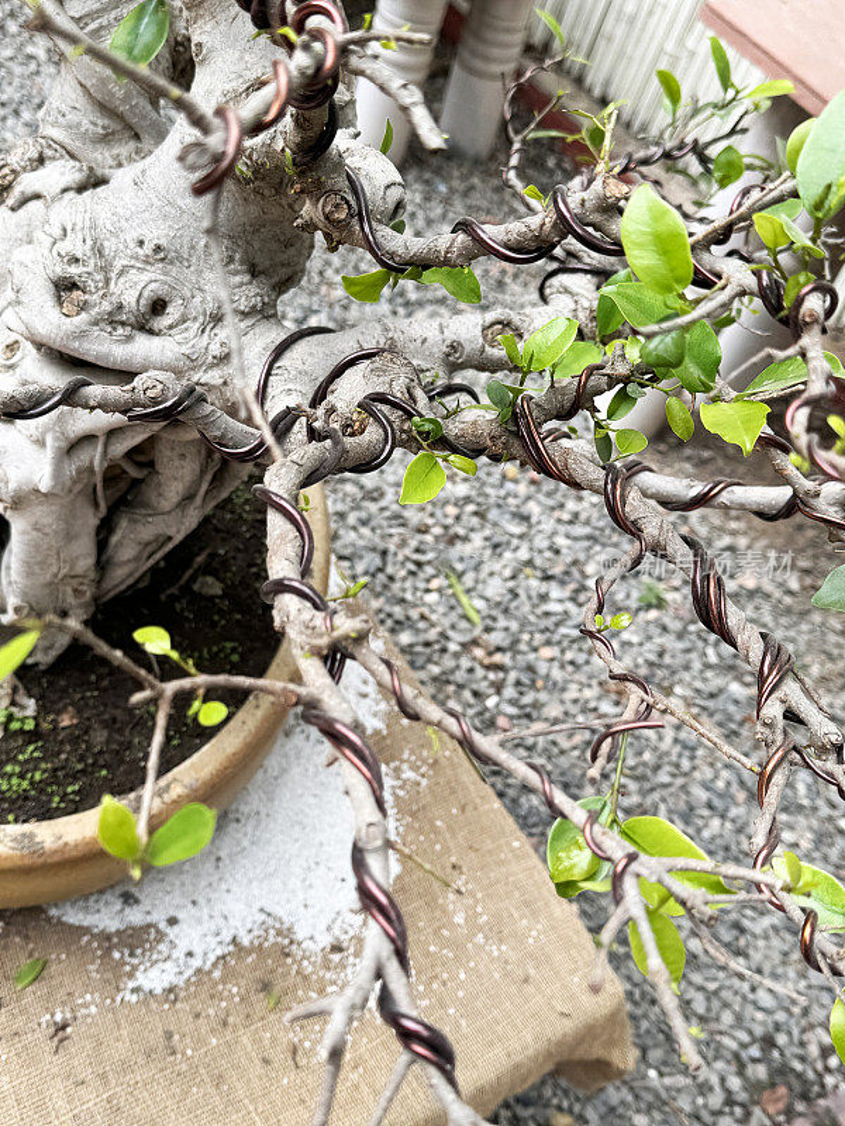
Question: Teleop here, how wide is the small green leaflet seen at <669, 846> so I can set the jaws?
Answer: Close to 2.7 centimetres.

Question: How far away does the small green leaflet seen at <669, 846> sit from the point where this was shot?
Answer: I'd estimate 53.3 centimetres.

